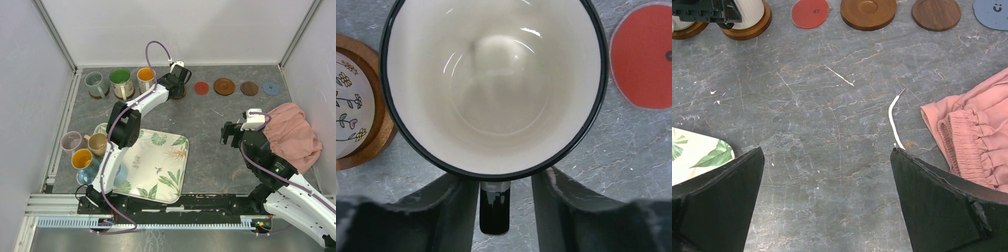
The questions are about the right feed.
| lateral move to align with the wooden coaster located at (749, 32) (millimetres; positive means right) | -154 |
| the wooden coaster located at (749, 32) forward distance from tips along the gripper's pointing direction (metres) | 0.341 |
